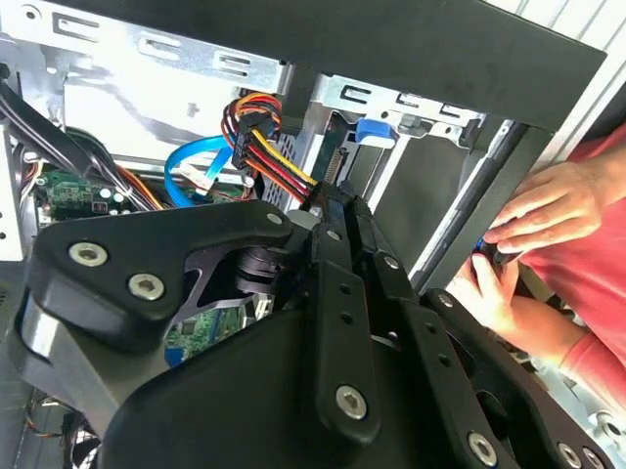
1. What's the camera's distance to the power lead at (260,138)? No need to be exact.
16 cm from the camera.
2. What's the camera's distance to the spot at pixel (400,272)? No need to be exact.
12 cm from the camera.
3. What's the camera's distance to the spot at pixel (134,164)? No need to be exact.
31 cm from the camera.
